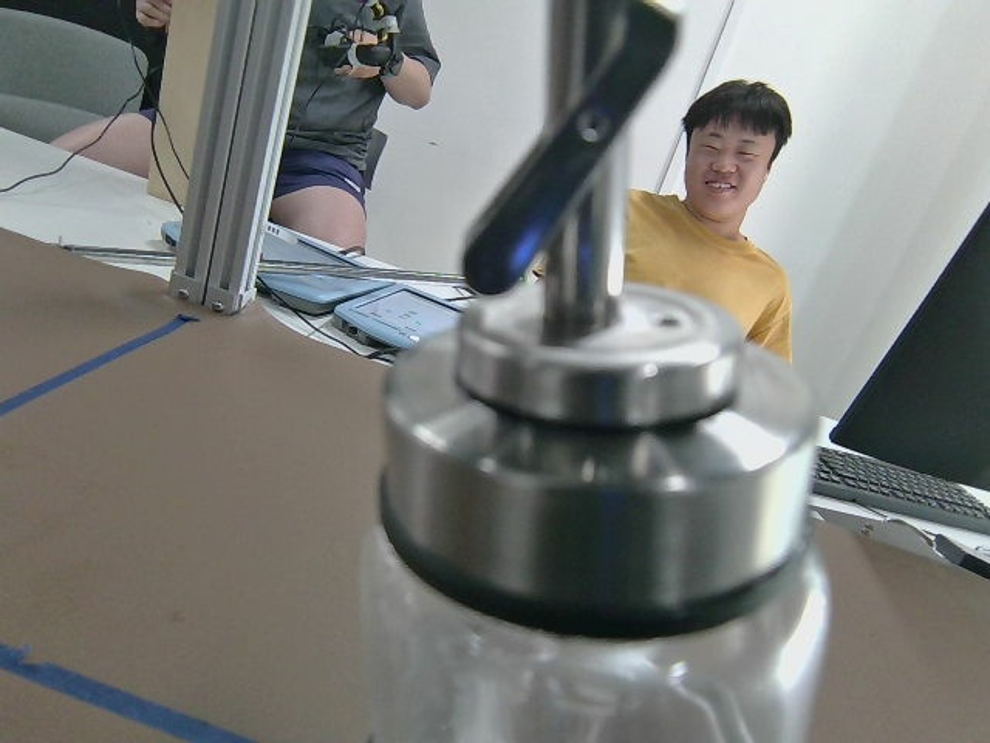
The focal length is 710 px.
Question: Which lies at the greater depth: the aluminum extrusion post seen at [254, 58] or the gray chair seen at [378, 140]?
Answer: Farther: the gray chair

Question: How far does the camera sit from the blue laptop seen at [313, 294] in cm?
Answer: Looks like 96.0 cm.

